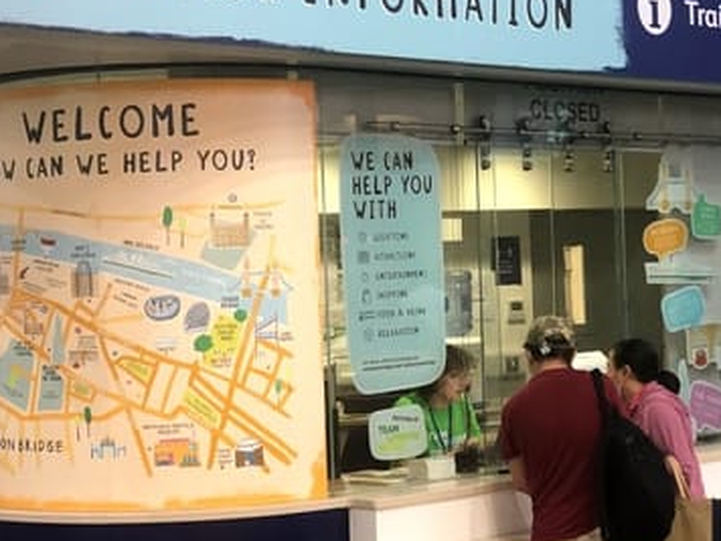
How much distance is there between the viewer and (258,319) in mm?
5403

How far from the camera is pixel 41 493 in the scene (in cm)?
536

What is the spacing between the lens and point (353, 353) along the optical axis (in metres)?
5.76

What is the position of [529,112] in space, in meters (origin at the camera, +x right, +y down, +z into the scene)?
(0.77, -0.72, 6.43)

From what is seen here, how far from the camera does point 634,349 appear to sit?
5.88m

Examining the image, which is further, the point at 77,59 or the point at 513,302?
the point at 513,302

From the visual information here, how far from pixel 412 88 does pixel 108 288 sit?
160cm

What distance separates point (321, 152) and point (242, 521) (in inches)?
58.6

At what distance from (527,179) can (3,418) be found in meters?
2.57

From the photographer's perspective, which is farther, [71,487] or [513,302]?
[513,302]

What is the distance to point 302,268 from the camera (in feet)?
18.0

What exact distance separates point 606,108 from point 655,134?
0.36m

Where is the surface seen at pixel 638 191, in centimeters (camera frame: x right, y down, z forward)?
(136, -39, 692)

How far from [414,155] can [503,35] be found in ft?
2.20

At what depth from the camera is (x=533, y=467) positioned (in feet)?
17.8

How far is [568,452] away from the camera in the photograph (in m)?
5.34

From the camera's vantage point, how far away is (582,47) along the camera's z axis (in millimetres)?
5928

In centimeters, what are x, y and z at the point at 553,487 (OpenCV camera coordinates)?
(74, 83, 537)

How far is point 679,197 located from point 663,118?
1.35 ft

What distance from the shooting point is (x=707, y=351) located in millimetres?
7182

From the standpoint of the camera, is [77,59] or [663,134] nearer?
[77,59]
